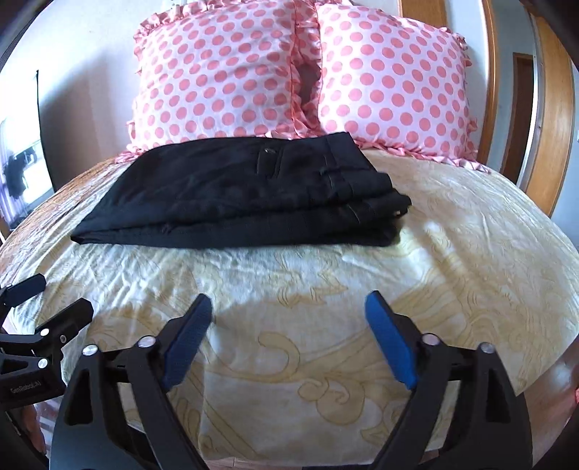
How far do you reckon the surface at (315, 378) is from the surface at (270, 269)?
Roughly 0.080m in a straight line.
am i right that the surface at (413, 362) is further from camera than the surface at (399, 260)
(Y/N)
N
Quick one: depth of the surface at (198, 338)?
0.090m from the camera.
